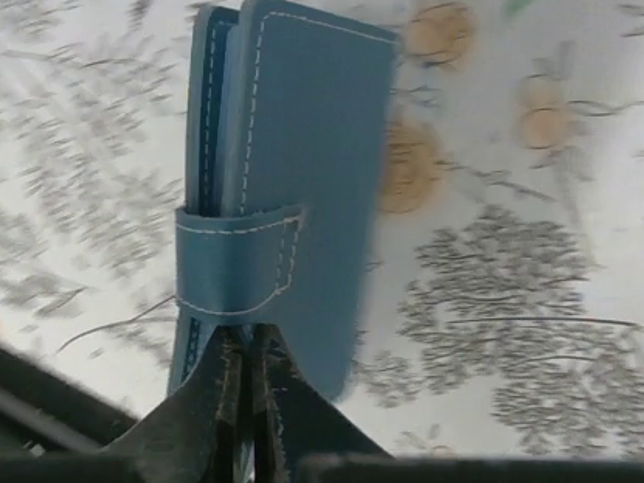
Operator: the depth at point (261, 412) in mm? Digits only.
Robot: 95
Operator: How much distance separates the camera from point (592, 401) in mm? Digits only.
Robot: 197
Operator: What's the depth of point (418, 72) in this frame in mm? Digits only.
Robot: 197
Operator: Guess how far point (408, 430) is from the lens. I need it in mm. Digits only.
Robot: 212
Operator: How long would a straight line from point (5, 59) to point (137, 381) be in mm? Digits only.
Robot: 124
